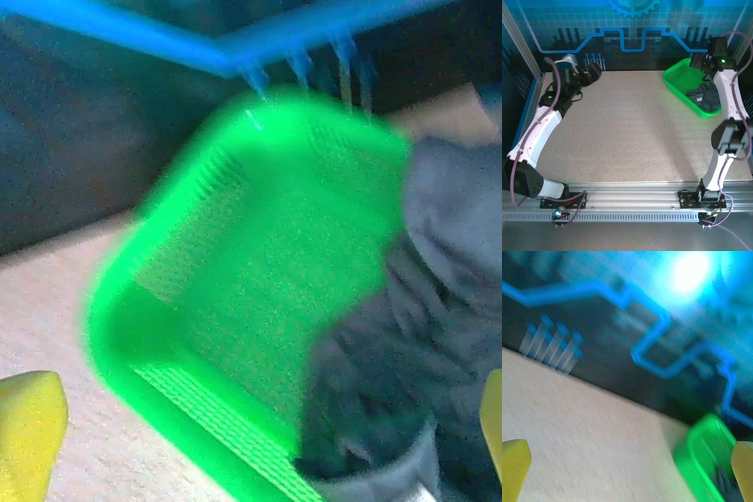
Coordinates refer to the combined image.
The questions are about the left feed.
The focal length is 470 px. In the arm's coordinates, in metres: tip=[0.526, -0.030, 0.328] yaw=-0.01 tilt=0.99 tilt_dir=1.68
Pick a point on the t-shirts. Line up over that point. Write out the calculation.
T-shirts: pixel (497, 251)
Going straight down, the gripper lands at: (342, 456)
Offset right in the image ≈ 0.110 m
Offset up in the image ≈ 0.115 m
Image right, in the arm's axes = (cos(yaw), sin(yaw)) = (cos(-0.01), sin(-0.01)) = (1.000, -0.010)
Image up, in the arm's axes = (-sin(yaw), cos(yaw)) = (0.010, 1.000)
Move = offset right × image right + offset up × image up = 0.110 × (1.000, -0.010) + 0.115 × (0.010, 1.000) = (0.111, 0.114) m
Goal = tip + move = (0.526, -0.030) + (0.111, 0.114) = (0.637, 0.084) m
Distance to move = √(0.111² + 0.114²) = 0.159 m
Lined up before moving (within 0.02 m)? 0.159 ≥ 0.02, so no
